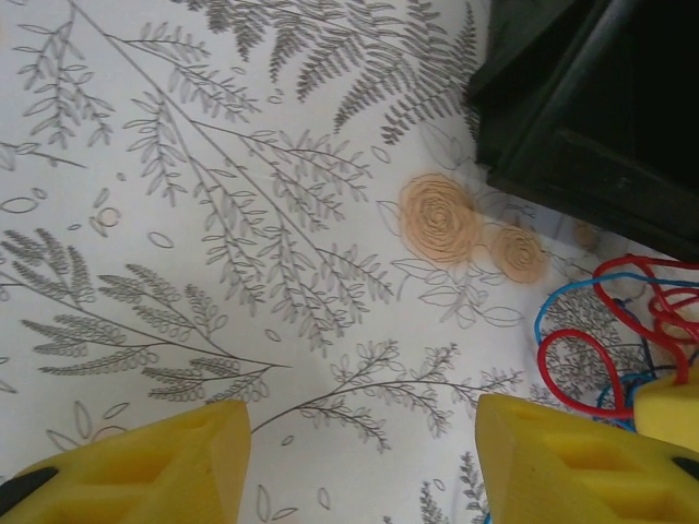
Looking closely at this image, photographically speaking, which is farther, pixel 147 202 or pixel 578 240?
pixel 578 240

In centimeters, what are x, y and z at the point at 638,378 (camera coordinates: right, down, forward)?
(13.4, 5.4, 19.7)

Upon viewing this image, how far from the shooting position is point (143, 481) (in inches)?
2.86

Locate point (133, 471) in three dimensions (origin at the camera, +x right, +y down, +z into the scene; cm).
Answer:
(-3.8, 3.6, 7.4)

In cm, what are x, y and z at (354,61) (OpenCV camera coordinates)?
(0.0, -8.5, 18.0)

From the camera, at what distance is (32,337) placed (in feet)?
0.387

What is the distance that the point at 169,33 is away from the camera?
0.502 ft

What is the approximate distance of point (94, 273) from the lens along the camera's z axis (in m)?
0.127

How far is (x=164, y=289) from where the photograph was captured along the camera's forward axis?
0.437 ft

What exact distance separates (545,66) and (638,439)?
132 mm

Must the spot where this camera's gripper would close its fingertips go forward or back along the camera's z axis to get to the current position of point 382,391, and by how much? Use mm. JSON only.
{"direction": "forward", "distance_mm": 58}

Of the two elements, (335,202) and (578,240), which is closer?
(335,202)

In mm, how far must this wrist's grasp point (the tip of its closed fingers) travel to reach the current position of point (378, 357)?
60

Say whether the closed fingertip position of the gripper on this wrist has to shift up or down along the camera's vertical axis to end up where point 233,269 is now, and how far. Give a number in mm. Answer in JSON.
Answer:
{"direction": "up", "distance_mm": 32}

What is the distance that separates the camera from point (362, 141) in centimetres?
17.2

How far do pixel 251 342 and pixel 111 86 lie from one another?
98 mm

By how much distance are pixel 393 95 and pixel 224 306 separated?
0.114m

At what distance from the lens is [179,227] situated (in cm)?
13.9

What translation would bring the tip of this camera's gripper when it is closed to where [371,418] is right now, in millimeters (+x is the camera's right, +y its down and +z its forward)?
(5, 20, 54)

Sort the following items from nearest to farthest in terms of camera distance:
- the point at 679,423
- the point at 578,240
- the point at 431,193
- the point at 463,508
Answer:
the point at 679,423
the point at 463,508
the point at 431,193
the point at 578,240

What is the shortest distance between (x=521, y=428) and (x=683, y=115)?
0.276m

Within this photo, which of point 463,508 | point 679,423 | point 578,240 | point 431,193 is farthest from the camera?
point 578,240

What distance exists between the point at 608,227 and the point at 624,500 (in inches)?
5.66

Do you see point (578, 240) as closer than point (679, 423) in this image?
No

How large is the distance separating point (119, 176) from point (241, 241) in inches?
1.72

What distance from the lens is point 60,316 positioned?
0.121 meters

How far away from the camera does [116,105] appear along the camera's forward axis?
140 mm
